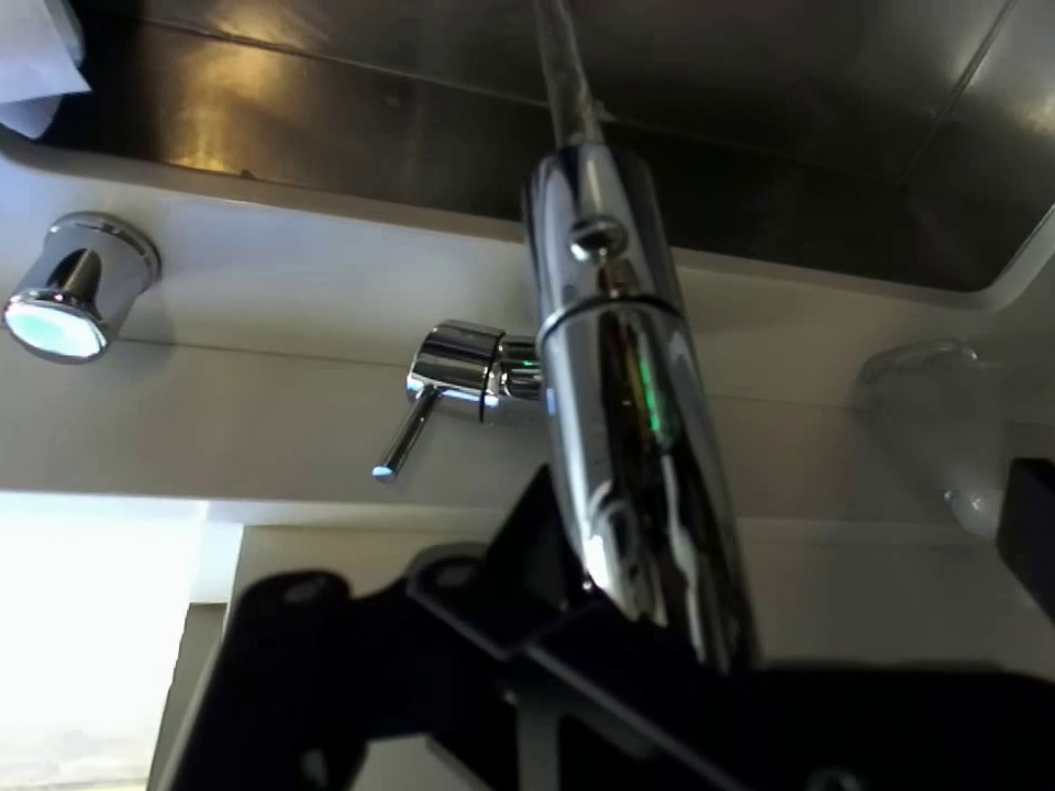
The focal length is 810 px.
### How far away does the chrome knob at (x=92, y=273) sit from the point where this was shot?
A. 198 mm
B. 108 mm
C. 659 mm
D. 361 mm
D

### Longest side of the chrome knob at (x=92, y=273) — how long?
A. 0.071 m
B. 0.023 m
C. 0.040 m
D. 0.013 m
A

